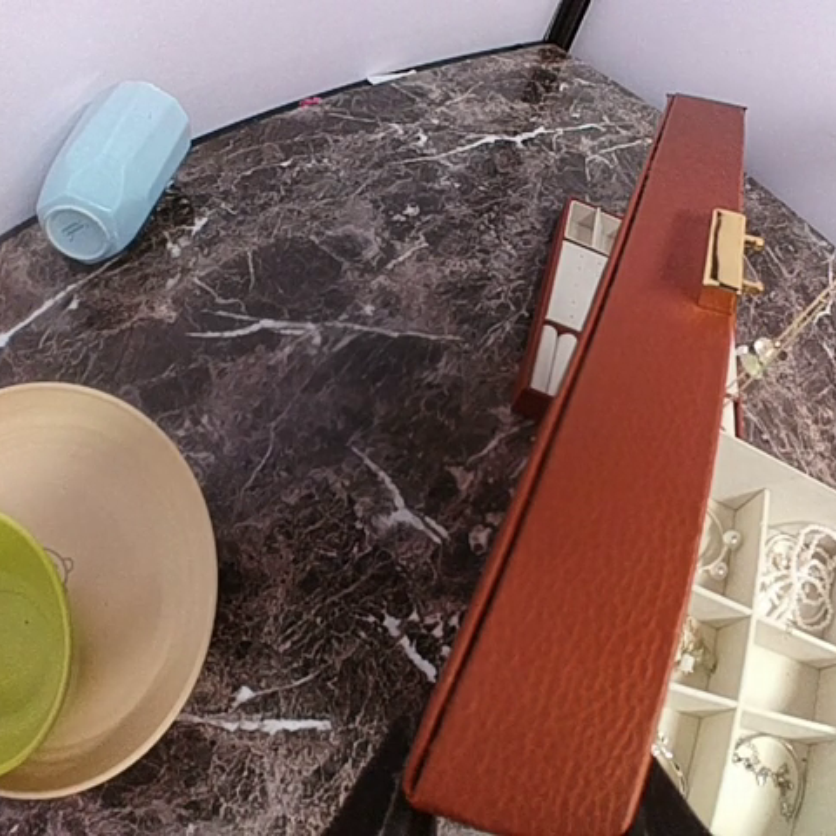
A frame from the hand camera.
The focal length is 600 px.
<question>I need the approach-axis distance from the fingertips to the tan plate @ column 63, row 457. In centimetres, please.</question>
<answer>15.5 cm</answer>
<question>Which direction and how far sideways to align the fingertips with the tan plate @ column 63, row 457? In centimetres, please.</question>
<answer>left 22.4 cm</answer>
